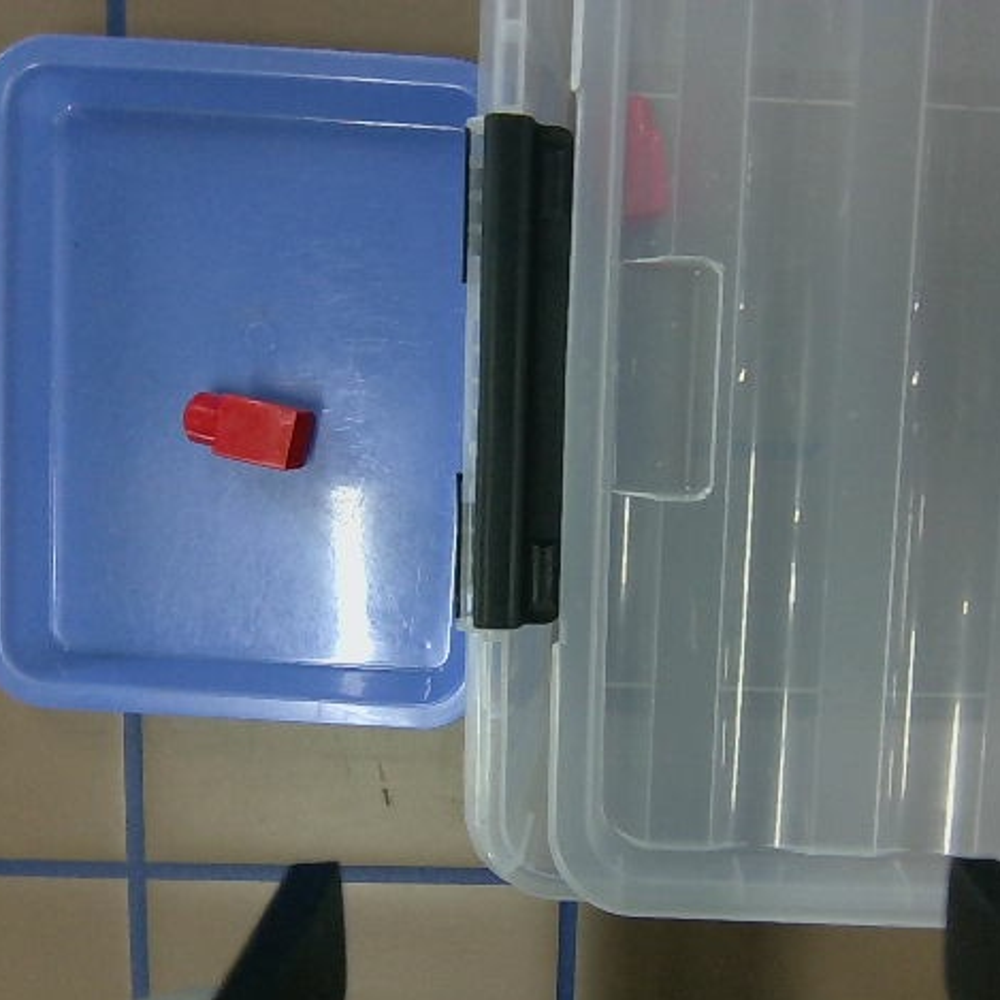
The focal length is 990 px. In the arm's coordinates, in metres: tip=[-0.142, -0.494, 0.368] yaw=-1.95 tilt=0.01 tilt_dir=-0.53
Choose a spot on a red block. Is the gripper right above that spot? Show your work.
Red block: at (254, 431)
Where the gripper would land: (597, 556)
Gap right in the image ~ -0.171 m
Gap up in the image ~ 0.069 m
Image right, in the arm's axes = (cos(yaw), sin(yaw)) = (cos(-1.95), sin(-1.95)) = (-0.370, -0.929)
Image up, in the arm's axes = (-sin(yaw), cos(yaw)) = (0.929, -0.370)
Move = gap right * image right + gap up * image up = -0.171 * (-0.370, -0.929) + 0.069 * (0.929, -0.370) = (0.127, 0.133) m
Goal = tip + move = (-0.142, -0.494) + (0.127, 0.133) = (-0.015, -0.361) m
Distance to move = sqrt(0.127**2 + 0.133**2) = 0.184 m
Lined up (within 0.02 m)? 0.184 >= 0.02, so no
